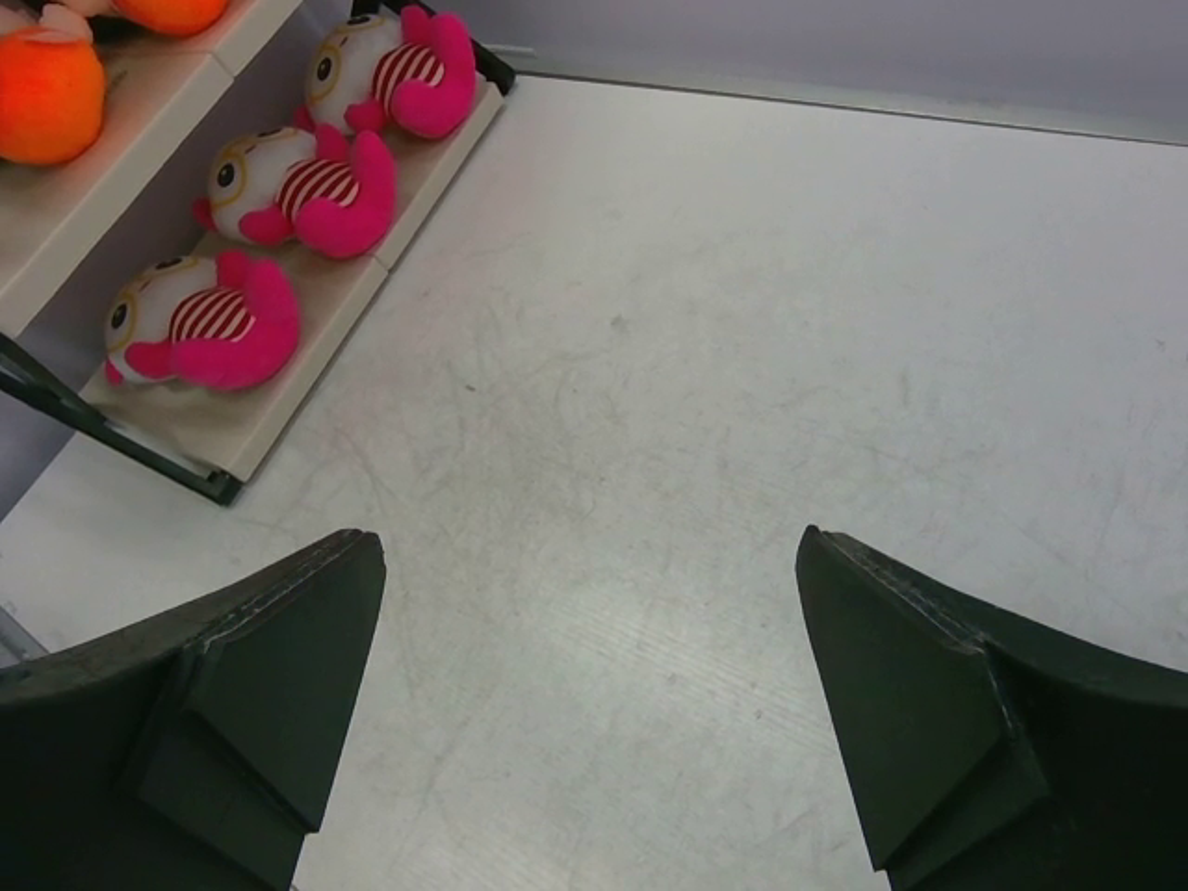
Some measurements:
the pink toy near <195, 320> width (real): 165 mm
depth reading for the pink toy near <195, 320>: 584 mm
